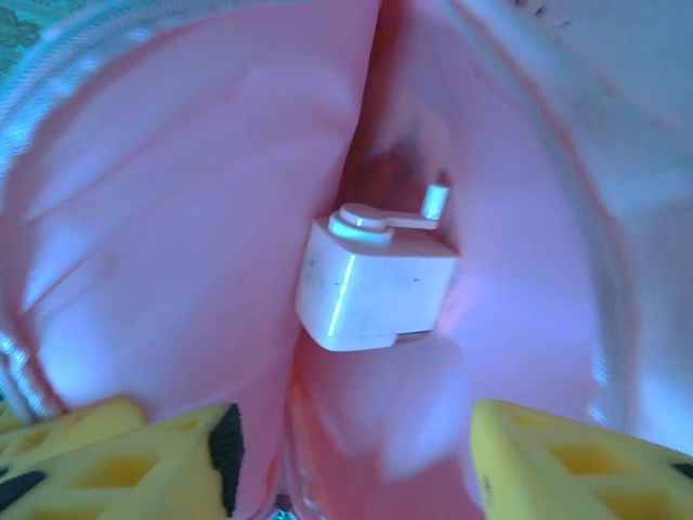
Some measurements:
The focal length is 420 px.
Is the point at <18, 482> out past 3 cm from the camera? Yes
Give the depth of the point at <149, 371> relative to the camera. 16.8 cm
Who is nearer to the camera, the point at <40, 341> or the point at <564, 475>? The point at <564, 475>
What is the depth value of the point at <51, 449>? 13.2 cm
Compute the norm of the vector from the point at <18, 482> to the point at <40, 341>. 9.8 cm
